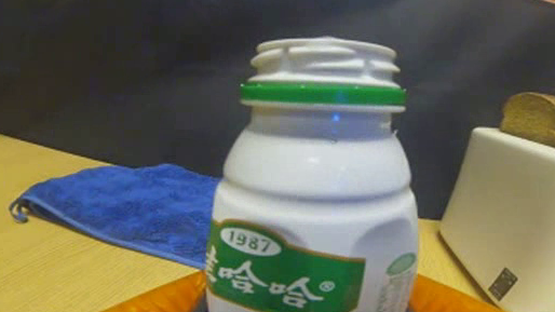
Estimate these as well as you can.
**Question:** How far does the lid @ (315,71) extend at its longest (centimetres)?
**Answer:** 3.6

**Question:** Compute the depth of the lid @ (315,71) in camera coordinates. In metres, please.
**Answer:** 0.085

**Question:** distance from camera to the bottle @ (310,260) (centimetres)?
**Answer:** 8.1

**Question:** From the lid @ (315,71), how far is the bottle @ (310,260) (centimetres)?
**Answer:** 5.2

